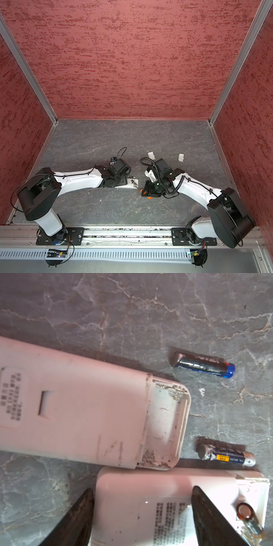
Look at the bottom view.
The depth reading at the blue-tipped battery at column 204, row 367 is 101 mm.
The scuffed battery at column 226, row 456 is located 64 mm from the end effector's fingertips.
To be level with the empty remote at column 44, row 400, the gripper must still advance 11 mm.
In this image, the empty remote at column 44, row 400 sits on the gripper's left.
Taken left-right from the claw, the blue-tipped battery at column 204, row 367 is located 41 mm right.
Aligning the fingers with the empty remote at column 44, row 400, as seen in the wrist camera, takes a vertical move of 56 mm up.
